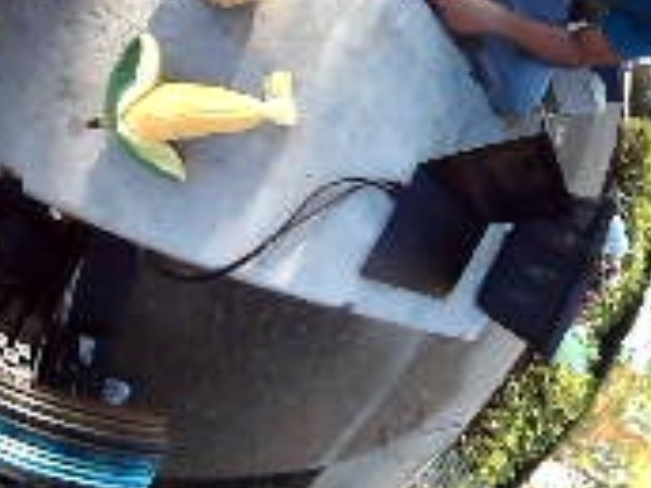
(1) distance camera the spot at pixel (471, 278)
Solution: around 0.799 m
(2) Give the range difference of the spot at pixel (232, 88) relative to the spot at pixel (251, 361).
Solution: around -0.865 m
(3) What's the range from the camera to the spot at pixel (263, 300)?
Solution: around 1.107 m
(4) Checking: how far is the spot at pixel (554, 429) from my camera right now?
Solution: around 2.782 m
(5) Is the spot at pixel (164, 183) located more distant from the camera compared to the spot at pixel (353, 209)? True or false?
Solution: false
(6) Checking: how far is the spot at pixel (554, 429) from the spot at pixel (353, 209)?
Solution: around 4.710 m
